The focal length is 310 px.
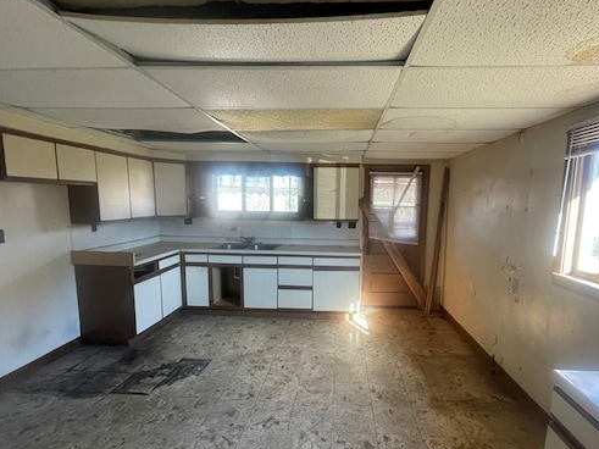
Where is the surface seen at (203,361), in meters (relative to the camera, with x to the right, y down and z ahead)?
(-0.94, 1.37, 3.12)

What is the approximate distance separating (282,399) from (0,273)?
2.56 meters

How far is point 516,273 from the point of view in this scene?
2461 mm

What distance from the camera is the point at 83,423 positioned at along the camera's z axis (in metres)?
2.28

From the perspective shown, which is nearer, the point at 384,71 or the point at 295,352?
the point at 384,71

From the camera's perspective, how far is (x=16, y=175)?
275 centimetres

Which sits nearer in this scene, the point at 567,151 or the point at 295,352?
the point at 567,151

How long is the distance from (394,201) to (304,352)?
8.24ft

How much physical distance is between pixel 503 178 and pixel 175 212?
161 inches

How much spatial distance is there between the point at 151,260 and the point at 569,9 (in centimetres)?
393

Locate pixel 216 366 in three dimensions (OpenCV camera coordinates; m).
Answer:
(-0.78, 1.38, 3.02)

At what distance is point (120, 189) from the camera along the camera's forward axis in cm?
386

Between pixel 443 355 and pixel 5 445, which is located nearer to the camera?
pixel 5 445

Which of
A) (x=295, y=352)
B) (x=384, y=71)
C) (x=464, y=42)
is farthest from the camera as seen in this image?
(x=295, y=352)

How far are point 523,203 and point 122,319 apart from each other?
13.3ft

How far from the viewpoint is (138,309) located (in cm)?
355

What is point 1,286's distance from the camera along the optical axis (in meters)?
2.84

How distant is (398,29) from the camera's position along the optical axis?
1.18m

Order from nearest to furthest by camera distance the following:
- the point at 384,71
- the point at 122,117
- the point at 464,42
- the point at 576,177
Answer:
the point at 464,42 < the point at 384,71 < the point at 576,177 < the point at 122,117

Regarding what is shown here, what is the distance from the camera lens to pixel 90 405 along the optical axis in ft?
8.14

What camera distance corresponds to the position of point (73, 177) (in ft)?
10.7

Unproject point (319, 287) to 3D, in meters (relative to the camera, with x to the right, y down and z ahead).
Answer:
(0.28, 0.86, 4.15)

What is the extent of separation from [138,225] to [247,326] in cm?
210
